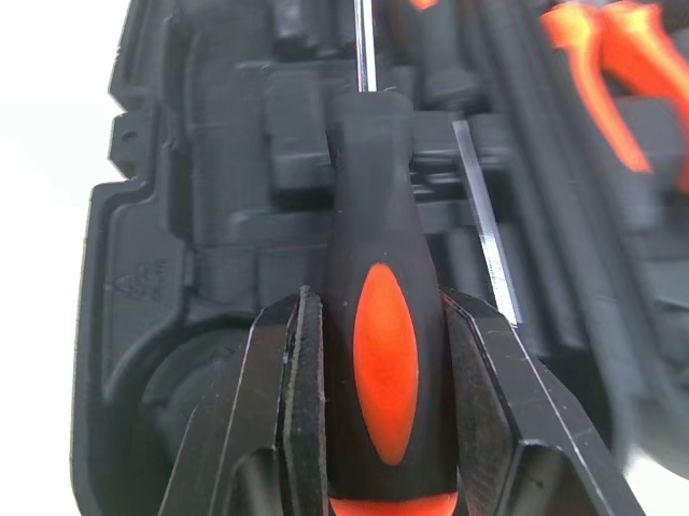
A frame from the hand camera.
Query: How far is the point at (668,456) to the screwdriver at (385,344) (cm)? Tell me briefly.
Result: About 9.1 centimetres, straight-line.
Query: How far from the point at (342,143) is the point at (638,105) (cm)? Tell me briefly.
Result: Around 12.4 centimetres, point to point.
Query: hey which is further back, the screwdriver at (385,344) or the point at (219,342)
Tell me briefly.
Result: I think the point at (219,342).
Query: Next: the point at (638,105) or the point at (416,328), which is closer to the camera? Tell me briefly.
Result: the point at (416,328)
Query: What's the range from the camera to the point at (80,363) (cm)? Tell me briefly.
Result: That's 11.1 centimetres.
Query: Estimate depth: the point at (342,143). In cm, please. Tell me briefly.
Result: Somewhere near 9.3 centimetres.
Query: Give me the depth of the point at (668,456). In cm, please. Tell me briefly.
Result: About 10.7 centimetres.
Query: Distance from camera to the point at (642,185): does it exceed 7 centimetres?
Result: Yes
